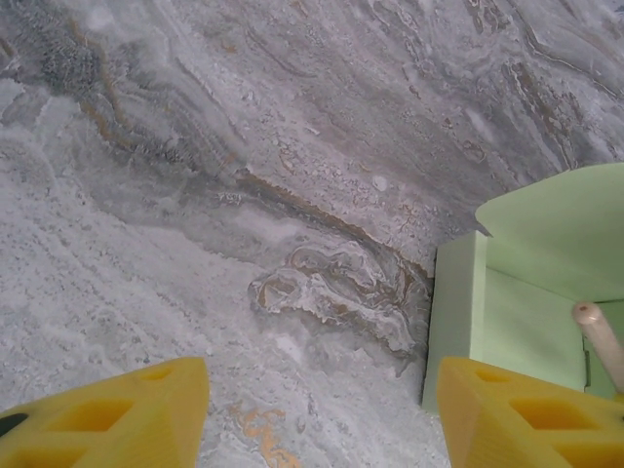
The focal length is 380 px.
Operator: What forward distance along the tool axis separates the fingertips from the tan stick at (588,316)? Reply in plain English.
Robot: Along where the gripper points, the separation between its tips and the tan stick at (588,316) is 0.076 m.
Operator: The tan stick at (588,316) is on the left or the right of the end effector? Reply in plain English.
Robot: From the hand's current position, the tan stick at (588,316) is to the right.
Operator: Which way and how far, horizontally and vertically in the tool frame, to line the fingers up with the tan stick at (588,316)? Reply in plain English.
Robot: The alignment correction needed for the tan stick at (588,316) in the end effector's frame is 0.125 m right and 0.039 m down.
